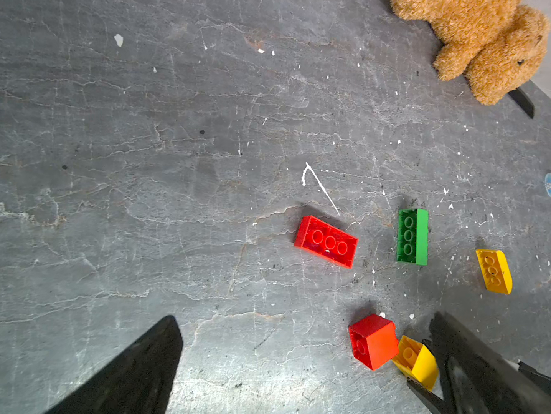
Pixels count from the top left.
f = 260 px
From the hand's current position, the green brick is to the right.
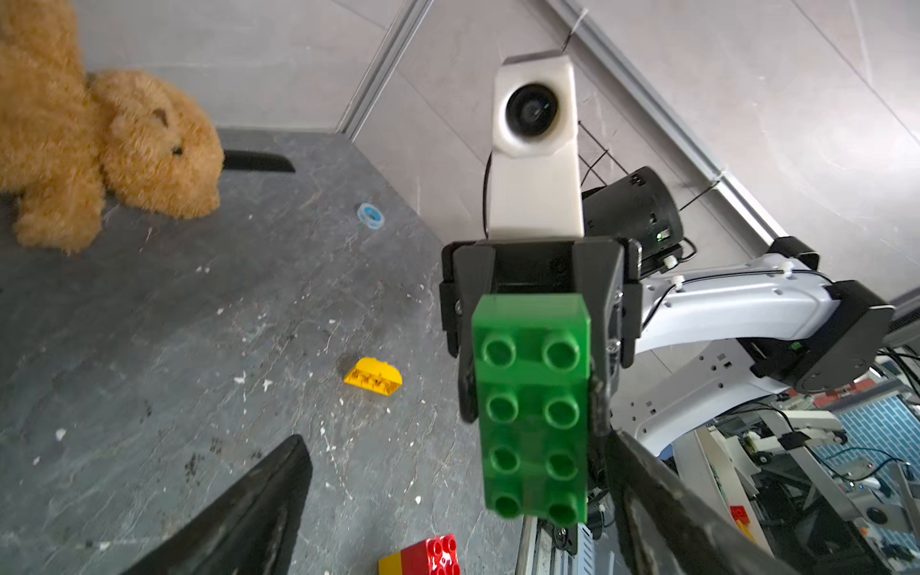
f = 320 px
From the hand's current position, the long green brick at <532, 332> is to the right.
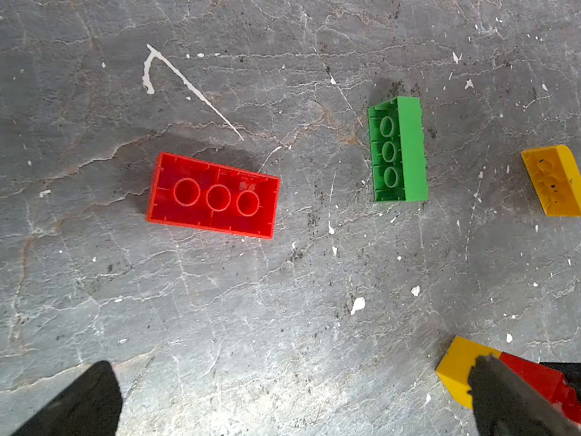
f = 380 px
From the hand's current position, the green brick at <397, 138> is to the right.
